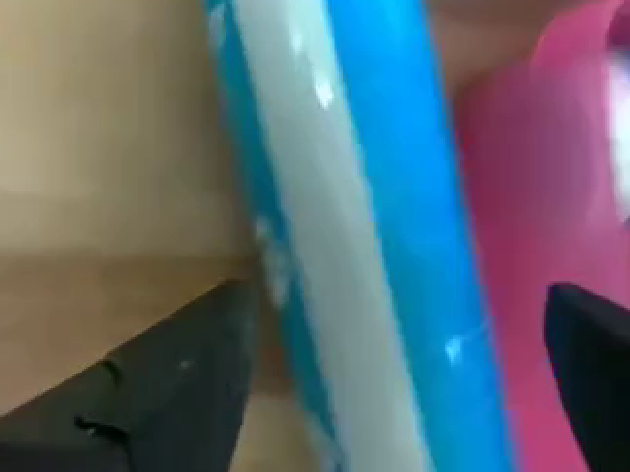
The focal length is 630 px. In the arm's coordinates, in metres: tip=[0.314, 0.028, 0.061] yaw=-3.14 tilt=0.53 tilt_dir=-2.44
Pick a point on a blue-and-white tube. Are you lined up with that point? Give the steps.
Blue-and-white tube: pixel (352, 217)
Where the gripper would land: (412, 314)
Error right in the image ≈ -0.011 m
Error up in the image ≈ 0.017 m
Image right, in the arm's axes = (cos(yaw), sin(yaw)) = (cos(-3.14), sin(-3.14)) = (-1.000, -0.002)
Image up, in the arm's axes = (-sin(yaw), cos(yaw)) = (0.002, -1.000)
Move = error right * image right + error up * image up = -0.011 * (-1.000, -0.002) + 0.017 * (0.002, -1.000) = (0.011, -0.017) m
New position = tip + move = (0.314, 0.028) + (0.011, -0.017) = (0.325, 0.011) m
Length of the move = sqrt(0.011^2 + (-0.017)^2) = 0.02025 m
Lined up (within 0.02 m)? 0.02025 >= 0.02, so no
